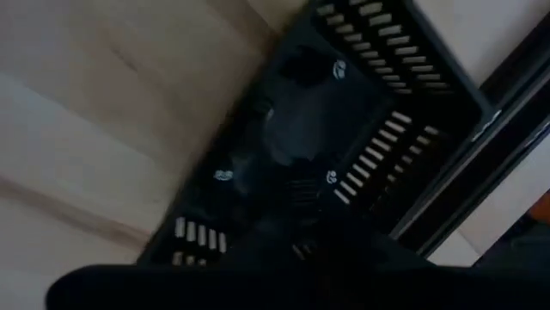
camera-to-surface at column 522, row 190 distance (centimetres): 25.8
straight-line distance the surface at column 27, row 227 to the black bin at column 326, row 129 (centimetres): 16.3
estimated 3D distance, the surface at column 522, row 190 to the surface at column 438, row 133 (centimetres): 19.0
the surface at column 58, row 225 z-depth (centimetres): 14.0
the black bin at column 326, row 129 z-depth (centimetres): 16.6
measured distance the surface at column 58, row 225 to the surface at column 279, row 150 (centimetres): 12.1
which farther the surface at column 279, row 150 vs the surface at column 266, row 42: surface at column 279, row 150
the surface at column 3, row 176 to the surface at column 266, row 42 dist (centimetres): 13.6
